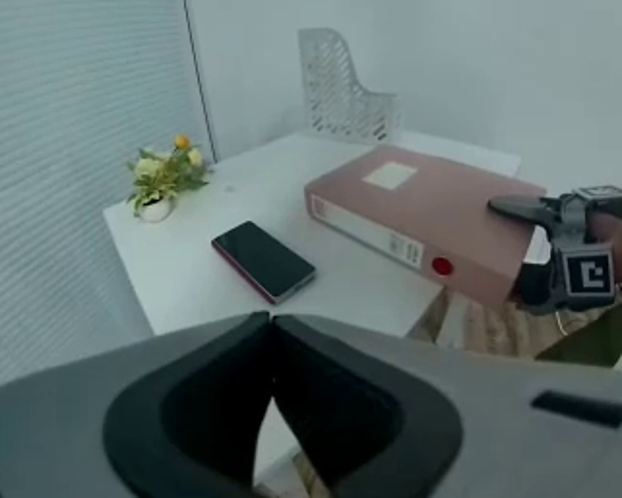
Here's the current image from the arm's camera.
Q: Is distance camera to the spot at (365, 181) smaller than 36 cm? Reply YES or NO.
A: NO
